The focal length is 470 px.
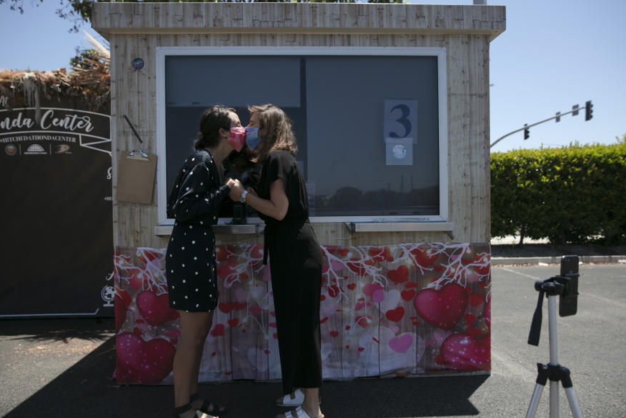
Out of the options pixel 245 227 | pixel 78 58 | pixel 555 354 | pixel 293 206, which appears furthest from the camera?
pixel 78 58

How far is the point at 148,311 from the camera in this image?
12.6 ft

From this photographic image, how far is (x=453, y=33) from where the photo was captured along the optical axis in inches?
157

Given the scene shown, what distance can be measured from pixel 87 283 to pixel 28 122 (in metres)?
2.04

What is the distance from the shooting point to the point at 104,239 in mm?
5815

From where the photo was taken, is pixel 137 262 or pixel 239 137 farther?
pixel 137 262

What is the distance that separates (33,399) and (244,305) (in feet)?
5.56

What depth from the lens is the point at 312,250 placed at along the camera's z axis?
3090 millimetres

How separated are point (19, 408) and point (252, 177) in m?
2.36

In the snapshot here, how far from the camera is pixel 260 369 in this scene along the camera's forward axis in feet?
12.8

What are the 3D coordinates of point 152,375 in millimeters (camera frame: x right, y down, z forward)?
(-1301, 1349, 3826)

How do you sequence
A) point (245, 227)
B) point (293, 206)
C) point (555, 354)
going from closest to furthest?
1. point (555, 354)
2. point (293, 206)
3. point (245, 227)

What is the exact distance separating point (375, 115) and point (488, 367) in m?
2.35

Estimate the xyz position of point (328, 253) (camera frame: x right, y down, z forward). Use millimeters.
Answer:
(128, 366, 3895)

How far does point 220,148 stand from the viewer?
10.8 ft

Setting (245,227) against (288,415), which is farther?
(245,227)

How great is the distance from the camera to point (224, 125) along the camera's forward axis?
10.6 ft

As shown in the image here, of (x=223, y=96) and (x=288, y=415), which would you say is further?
(x=223, y=96)

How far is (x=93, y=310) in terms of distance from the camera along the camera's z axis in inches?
226

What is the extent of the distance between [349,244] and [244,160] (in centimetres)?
110

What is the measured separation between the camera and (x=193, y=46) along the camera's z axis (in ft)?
12.8

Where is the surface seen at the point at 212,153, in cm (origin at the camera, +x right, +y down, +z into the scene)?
(-69, -38, 326)

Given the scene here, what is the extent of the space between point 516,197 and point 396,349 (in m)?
8.83
